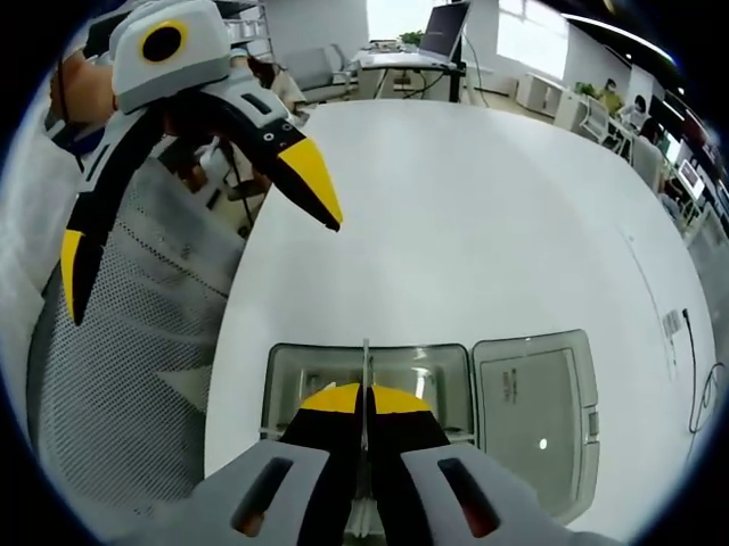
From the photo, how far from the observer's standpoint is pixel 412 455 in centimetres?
5.4

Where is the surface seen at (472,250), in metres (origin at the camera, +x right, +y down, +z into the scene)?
(0.105, -0.027, 0.220)

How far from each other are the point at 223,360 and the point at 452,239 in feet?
0.804

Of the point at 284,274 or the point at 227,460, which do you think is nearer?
the point at 227,460

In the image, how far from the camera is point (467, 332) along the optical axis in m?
0.177

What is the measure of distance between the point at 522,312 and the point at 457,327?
0.218 feet

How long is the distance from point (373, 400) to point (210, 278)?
209 mm

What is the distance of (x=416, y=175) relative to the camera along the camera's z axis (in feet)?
0.960

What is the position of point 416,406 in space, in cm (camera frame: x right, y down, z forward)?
(2.0, 5.1, 8.4)

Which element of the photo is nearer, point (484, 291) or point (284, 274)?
point (484, 291)

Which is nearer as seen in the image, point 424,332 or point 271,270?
point 424,332

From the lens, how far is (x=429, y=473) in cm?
4.5

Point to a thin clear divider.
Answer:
(365, 358)

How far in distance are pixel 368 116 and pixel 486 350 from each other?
1.621 ft

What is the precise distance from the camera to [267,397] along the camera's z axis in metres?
0.117

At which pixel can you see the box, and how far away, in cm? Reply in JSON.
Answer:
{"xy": [275, 381], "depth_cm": 12.6}

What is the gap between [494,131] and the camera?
1.267 feet

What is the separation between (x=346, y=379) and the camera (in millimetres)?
163

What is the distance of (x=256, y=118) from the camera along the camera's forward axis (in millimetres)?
100
